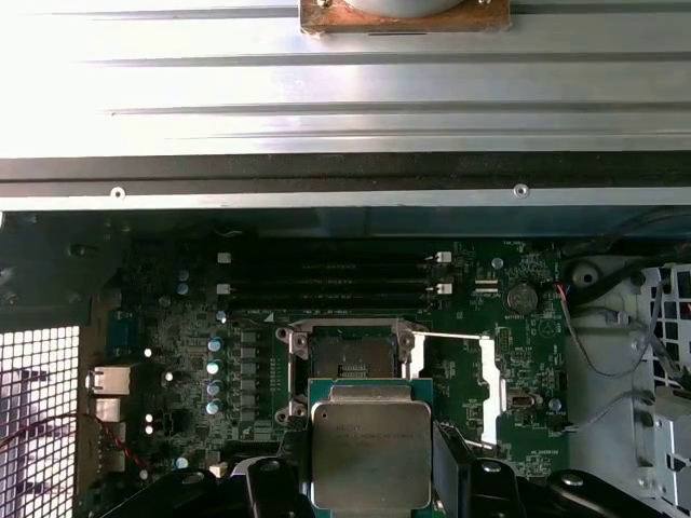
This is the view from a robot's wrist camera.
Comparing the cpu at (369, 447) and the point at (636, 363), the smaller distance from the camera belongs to the cpu at (369, 447).
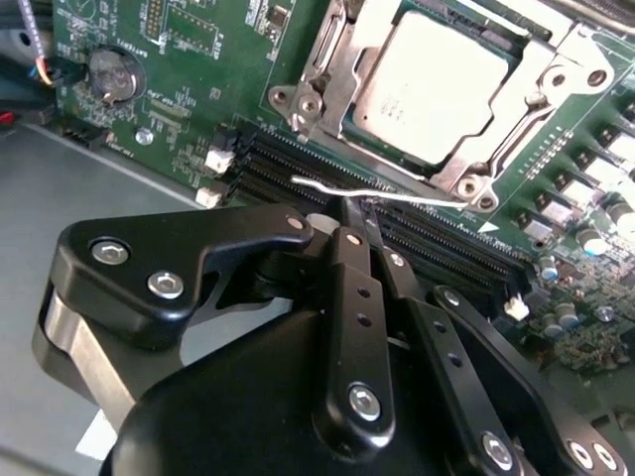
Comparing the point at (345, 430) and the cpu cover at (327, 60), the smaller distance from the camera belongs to the point at (345, 430).
